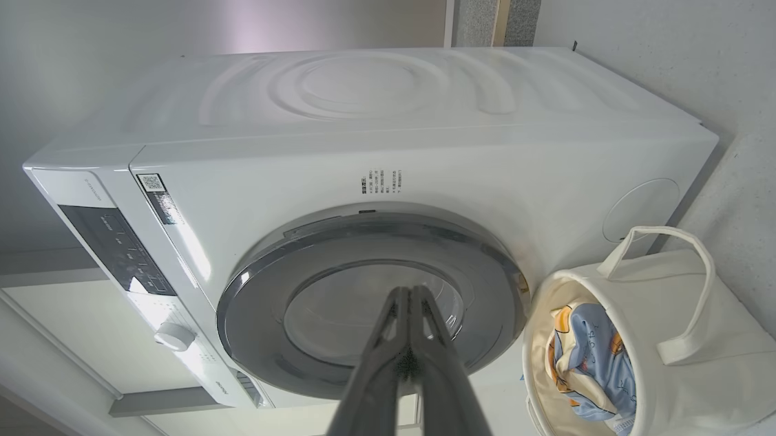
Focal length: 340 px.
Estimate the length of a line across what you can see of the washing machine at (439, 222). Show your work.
Real size ~ 81.5 cm
Edge pixels: (77, 238), (670, 213)
Apparent size = sqrt((670 - 77)**2 + (238 - 213)**2) = 594 px
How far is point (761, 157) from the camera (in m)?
0.397
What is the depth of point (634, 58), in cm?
58.7
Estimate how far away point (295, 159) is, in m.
0.364
